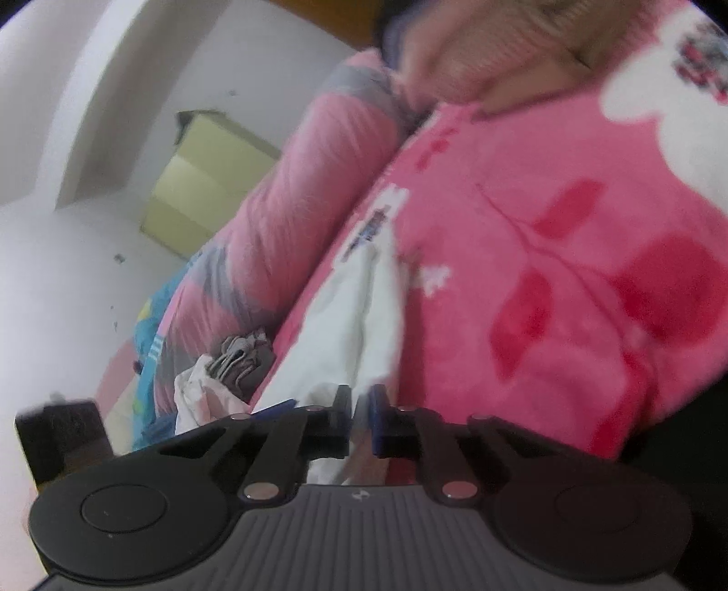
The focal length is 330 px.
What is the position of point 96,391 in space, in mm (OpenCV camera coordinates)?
(-1256, 377, 1215)

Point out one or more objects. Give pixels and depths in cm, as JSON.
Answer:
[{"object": "yellow-green cabinet", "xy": [205, 191], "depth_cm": 210.6}]

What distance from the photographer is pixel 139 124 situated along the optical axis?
2.139 metres

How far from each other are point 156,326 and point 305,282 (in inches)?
22.35

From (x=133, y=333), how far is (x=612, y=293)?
2.056 meters

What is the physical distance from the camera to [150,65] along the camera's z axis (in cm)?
185.6

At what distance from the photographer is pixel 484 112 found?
388mm

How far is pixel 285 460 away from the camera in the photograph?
0.067m

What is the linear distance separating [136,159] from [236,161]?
4.016ft

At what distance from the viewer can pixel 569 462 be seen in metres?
0.058

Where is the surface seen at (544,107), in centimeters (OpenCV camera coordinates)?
(17.0, -19.1, 24.0)

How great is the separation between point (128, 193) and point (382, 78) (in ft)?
9.307

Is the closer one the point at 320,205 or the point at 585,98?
the point at 585,98

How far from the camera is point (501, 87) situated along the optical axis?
0.948 ft

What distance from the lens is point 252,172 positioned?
2.099m

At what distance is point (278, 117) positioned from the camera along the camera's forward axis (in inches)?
87.77

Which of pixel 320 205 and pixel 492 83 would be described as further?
pixel 320 205
